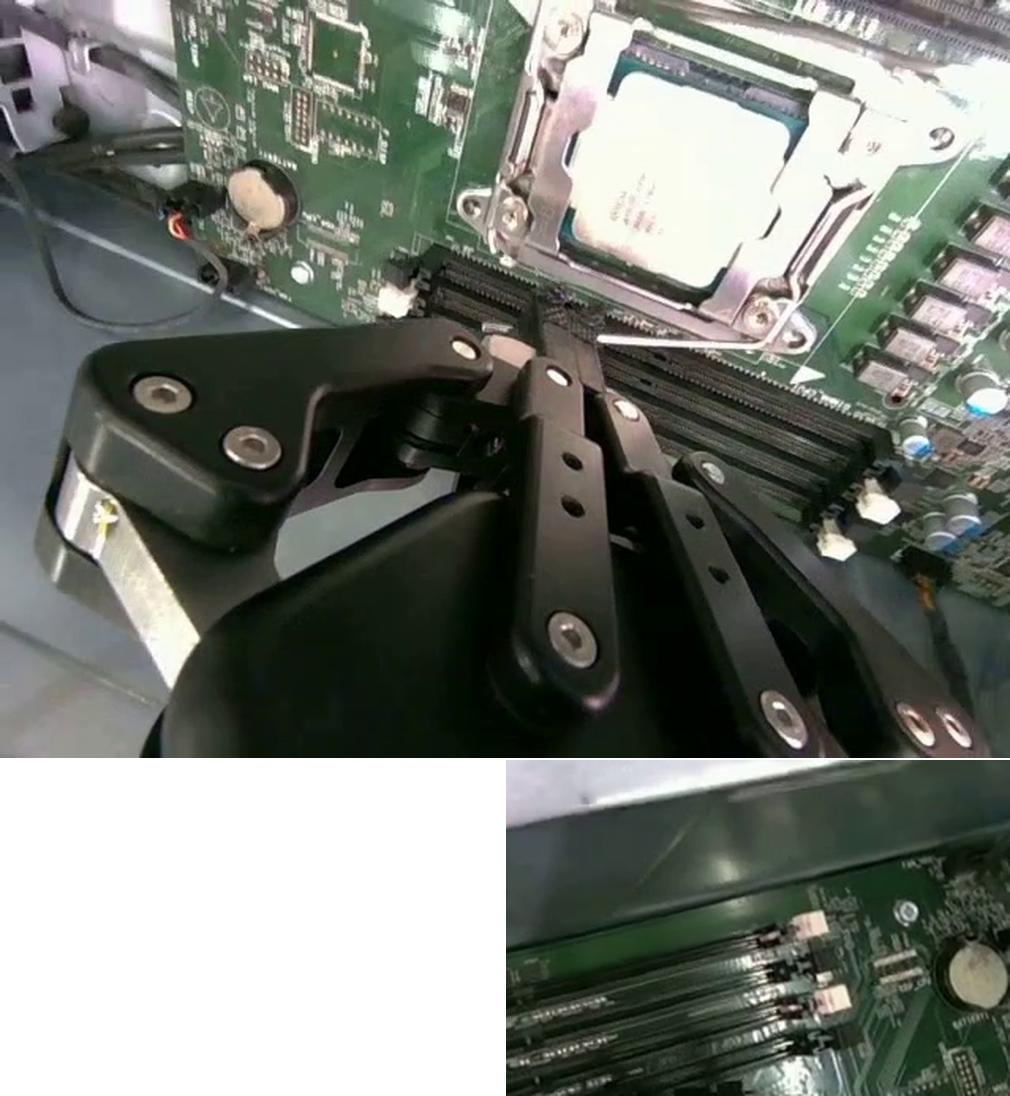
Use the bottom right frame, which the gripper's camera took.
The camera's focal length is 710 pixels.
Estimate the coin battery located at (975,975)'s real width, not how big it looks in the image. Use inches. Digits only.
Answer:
0.8
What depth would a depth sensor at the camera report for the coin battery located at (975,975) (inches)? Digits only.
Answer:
8.3
